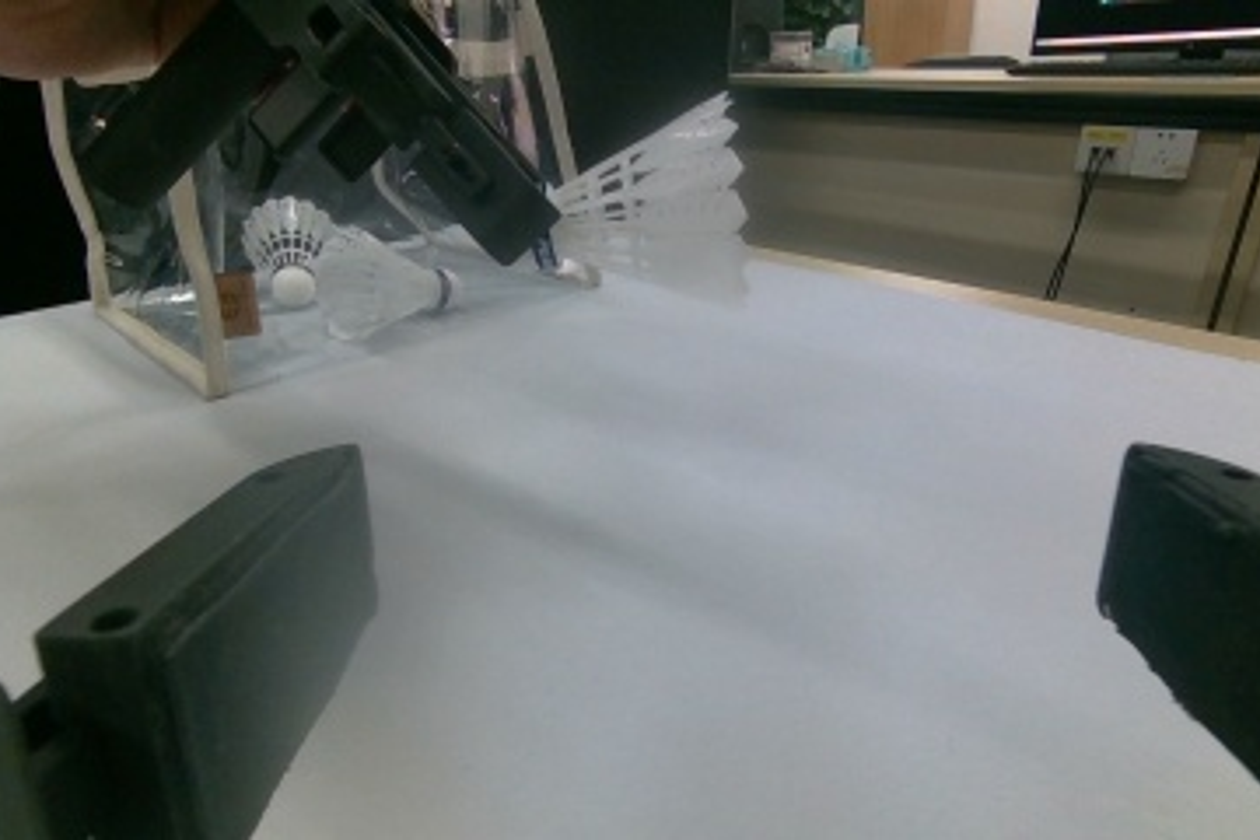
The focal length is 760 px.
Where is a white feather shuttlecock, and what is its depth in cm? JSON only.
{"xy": [376, 288], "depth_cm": 42.7}
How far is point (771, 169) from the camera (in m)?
1.622
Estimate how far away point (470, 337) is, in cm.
43.0
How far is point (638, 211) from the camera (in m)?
0.214
